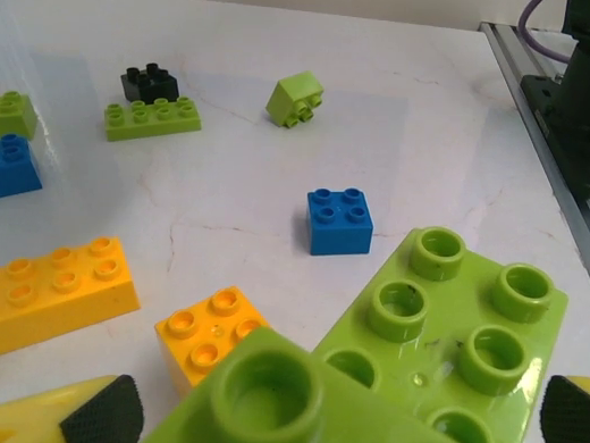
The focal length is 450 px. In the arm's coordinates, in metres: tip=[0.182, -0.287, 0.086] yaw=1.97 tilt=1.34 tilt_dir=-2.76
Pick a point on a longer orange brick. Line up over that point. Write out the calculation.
Longer orange brick: pixel (44, 297)
Spot straight below the gripper: (341, 399)
Offset right in the picture ≈ -0.117 m
Offset up in the picture ≈ 0.072 m
Picture right, in the arm's axes = (cos(yaw), sin(yaw)) = (cos(1.97), sin(1.97)) = (-0.389, 0.921)
Picture up, in the arm's axes = (-sin(yaw), cos(yaw)) = (-0.921, -0.389)
Move = offset right * picture right + offset up * picture up = -0.117 * (-0.389, 0.921) + 0.072 * (-0.921, -0.389) = (-0.021, -0.136) m
Target = tip + move = (0.182, -0.287) + (-0.021, -0.136) = (0.161, -0.423) m
Distance to move = sqrt((-0.021)^2 + (-0.136)^2) = 0.138 m
Already lined up (within 0.02 m)? 0.138 >= 0.02, so no
